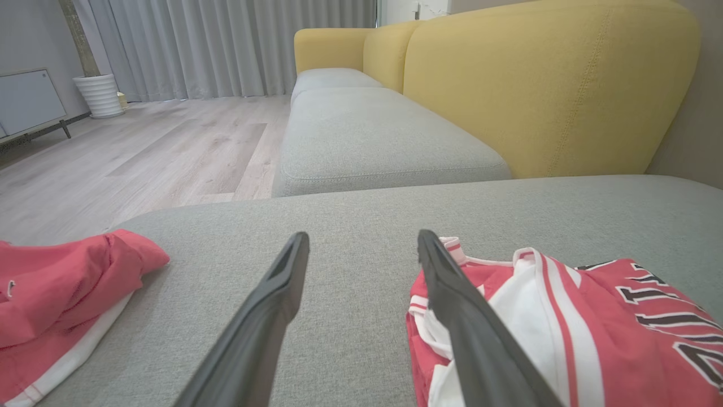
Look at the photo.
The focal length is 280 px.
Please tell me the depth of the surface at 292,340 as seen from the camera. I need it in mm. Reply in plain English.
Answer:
From where the picture was taken, the surface at 292,340 is about 214 mm away.
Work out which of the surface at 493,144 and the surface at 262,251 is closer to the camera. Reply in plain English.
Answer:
Comparing the surface at 493,144 with the surface at 262,251, the nearer to the camera is the surface at 262,251.
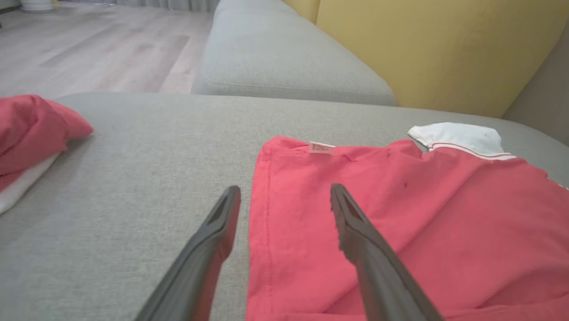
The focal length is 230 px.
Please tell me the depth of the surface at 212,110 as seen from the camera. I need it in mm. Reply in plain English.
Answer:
From where the picture was taken, the surface at 212,110 is about 347 mm away.
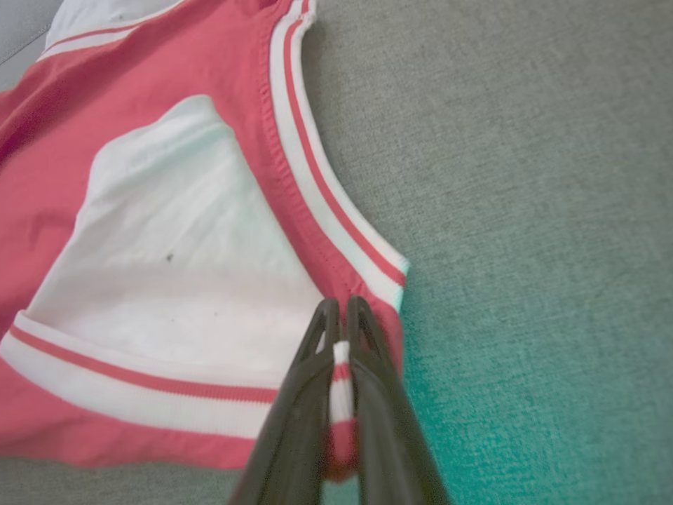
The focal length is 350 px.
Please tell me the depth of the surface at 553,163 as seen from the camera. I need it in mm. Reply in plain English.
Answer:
From where the picture was taken, the surface at 553,163 is about 115 mm away.
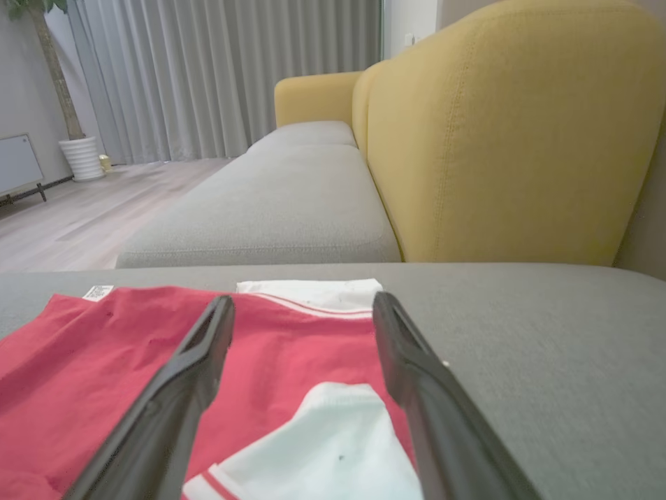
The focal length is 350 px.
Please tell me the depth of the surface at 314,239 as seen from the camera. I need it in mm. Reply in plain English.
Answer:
From where the picture was taken, the surface at 314,239 is about 631 mm away.
